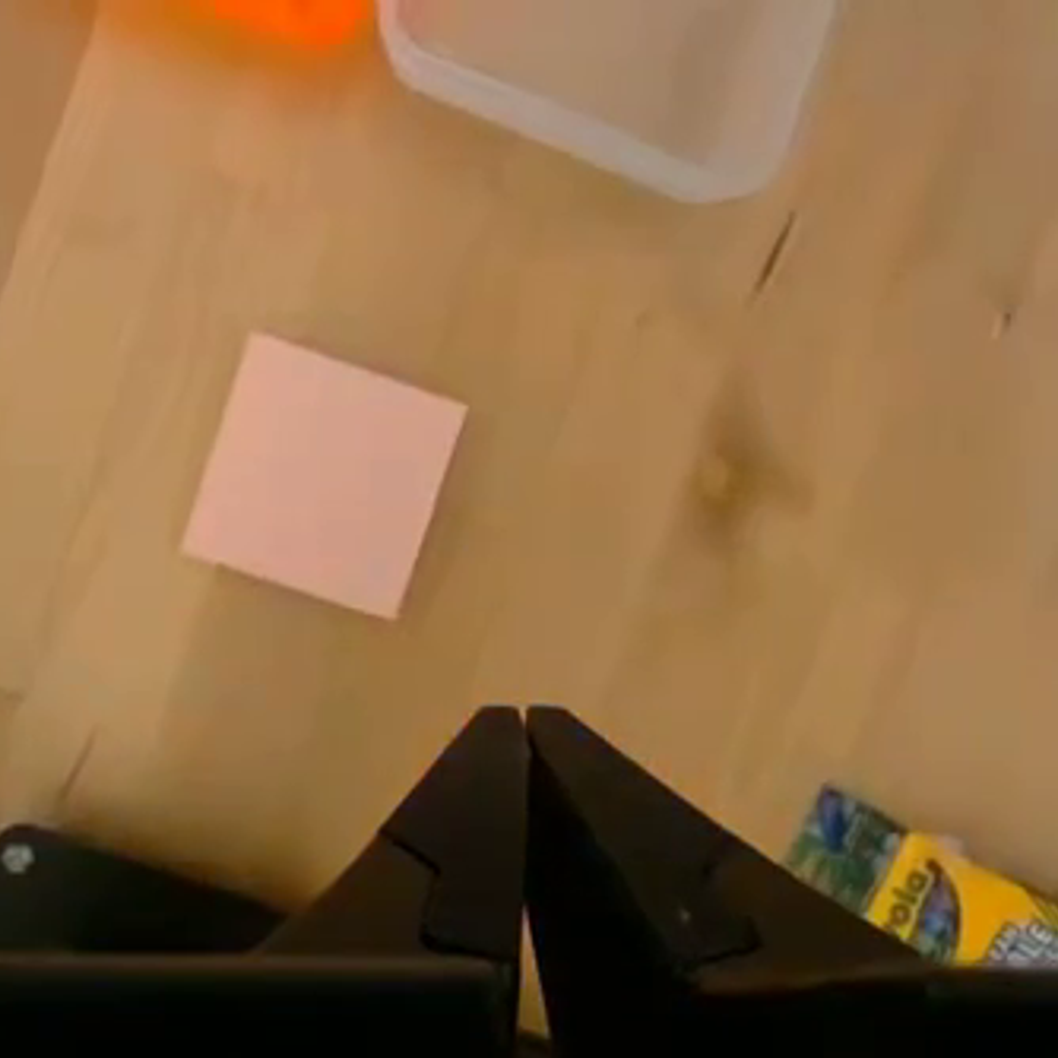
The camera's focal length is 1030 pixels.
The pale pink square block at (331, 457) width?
7.4 cm

